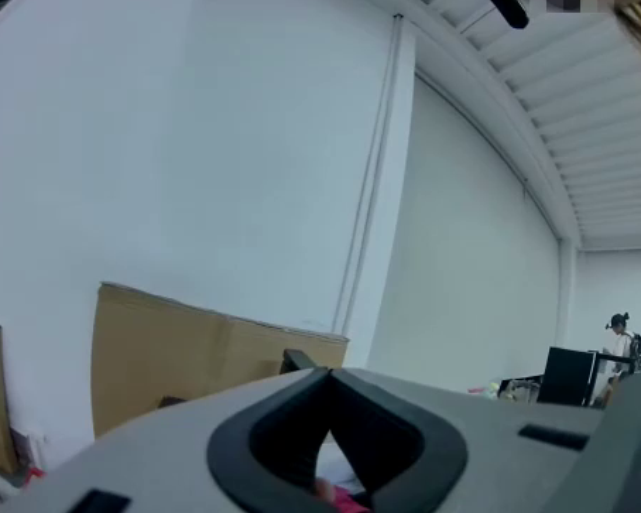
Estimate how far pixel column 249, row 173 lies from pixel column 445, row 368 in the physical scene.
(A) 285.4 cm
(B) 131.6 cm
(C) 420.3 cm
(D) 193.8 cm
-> B
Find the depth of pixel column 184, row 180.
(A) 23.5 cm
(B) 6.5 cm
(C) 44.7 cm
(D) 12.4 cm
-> C
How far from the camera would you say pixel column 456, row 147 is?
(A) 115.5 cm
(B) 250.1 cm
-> A
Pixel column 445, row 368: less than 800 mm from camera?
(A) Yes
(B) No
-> B
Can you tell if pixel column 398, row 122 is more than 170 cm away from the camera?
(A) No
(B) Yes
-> A
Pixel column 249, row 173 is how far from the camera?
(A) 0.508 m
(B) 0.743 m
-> A
